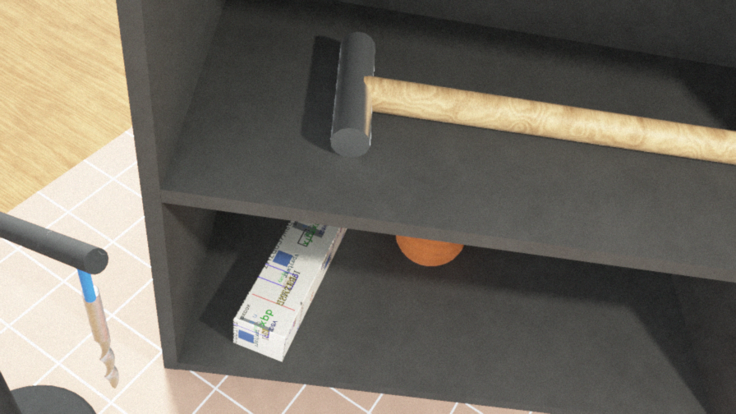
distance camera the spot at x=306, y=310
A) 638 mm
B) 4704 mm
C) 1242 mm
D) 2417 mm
A
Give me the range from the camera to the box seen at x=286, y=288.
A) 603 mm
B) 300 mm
A
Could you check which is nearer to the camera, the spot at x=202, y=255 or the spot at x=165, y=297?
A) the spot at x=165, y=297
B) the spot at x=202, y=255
A
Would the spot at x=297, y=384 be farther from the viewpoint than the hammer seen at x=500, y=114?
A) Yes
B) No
A
